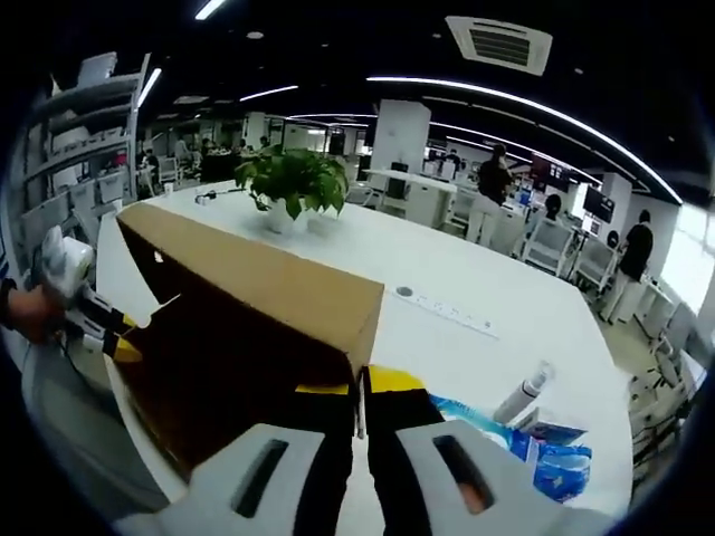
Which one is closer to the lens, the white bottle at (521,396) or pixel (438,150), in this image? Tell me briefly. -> The white bottle at (521,396), by the look of it.
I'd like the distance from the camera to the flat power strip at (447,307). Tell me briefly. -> Maybe 50.5 cm.
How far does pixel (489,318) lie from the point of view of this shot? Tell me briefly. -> 48.2 cm.
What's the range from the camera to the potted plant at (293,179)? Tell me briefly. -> Its depth is about 62.1 cm.
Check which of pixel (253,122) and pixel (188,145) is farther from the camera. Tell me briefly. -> It's pixel (253,122).
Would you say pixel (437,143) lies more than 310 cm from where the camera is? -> Yes
